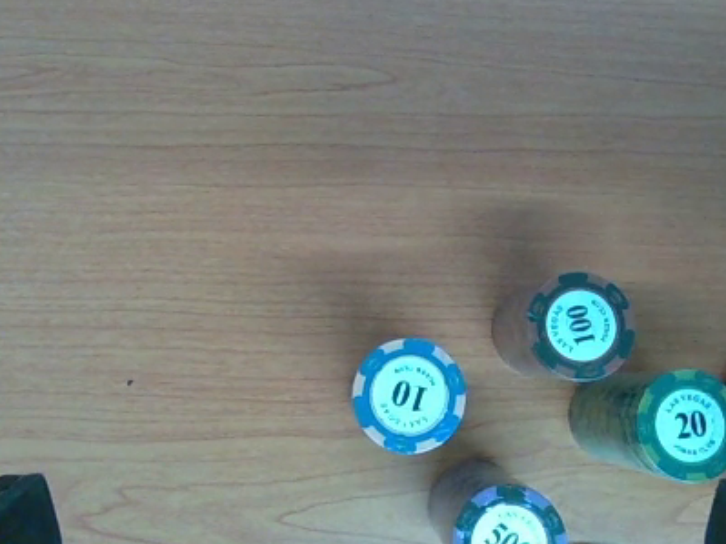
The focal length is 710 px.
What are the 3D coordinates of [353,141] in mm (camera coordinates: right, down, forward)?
(-4, -61, 333)

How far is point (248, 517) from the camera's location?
12.07 inches

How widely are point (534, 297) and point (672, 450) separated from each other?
7.2 centimetres

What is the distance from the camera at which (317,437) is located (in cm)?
31.2

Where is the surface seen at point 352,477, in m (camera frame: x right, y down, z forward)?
(-0.005, 0.089, 0.310)

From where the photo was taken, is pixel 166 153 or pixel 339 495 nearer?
pixel 339 495

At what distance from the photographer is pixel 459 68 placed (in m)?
0.34

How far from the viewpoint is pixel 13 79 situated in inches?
13.11

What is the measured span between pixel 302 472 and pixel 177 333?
82mm

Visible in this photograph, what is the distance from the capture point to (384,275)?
0.32 m

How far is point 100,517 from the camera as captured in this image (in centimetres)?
30.5

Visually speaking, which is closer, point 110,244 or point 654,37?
point 110,244

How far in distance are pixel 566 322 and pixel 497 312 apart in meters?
0.06

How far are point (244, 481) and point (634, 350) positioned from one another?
183 mm

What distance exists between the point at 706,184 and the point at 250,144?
217 mm

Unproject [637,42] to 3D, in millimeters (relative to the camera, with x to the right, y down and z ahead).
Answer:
(135, -113, 344)

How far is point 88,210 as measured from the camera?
0.33 metres

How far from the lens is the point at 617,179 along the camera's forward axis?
0.33 metres

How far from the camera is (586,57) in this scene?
34.2 centimetres

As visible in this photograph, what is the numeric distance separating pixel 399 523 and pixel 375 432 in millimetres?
82
